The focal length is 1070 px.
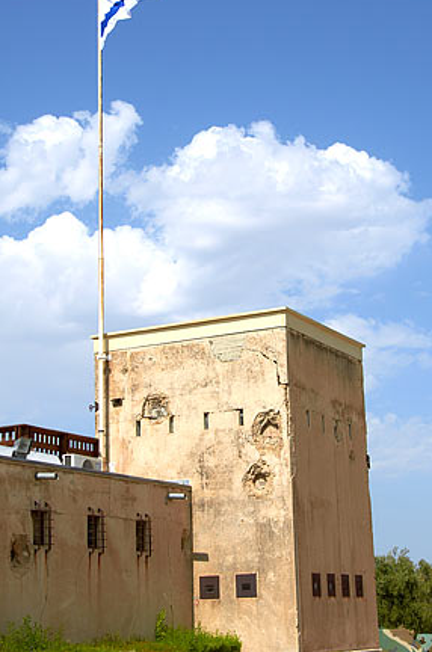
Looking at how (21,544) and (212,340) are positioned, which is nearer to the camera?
(21,544)

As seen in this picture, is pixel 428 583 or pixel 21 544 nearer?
pixel 21 544

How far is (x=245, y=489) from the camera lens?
25.2 m

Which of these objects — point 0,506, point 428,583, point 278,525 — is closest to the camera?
point 0,506

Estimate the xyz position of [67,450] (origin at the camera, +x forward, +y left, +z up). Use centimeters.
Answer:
(2460, 342, -287)

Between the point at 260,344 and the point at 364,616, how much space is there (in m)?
7.95

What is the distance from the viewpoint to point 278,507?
2479 centimetres

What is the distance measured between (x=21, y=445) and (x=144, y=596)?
4.61 meters

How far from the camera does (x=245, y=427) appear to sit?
2549cm

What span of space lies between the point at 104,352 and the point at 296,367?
4.97 m

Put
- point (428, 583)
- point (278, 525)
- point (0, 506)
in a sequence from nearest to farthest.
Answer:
1. point (0, 506)
2. point (278, 525)
3. point (428, 583)

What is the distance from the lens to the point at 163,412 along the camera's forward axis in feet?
86.4

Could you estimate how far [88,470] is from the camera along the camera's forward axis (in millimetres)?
22388

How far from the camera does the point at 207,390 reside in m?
26.0

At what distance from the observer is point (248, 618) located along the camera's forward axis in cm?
2460

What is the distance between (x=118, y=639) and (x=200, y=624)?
10.4 ft

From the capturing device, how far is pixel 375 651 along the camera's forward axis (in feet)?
90.8

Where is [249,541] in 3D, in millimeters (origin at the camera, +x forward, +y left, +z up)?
(24934, -793, -5020)

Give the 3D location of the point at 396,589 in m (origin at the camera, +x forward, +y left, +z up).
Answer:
(55.95, -9.45, -13.80)

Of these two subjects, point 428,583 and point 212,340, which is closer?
point 212,340

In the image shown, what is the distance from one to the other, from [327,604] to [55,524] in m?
7.82

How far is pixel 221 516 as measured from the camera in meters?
25.3

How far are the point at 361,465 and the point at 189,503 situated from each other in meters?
5.84
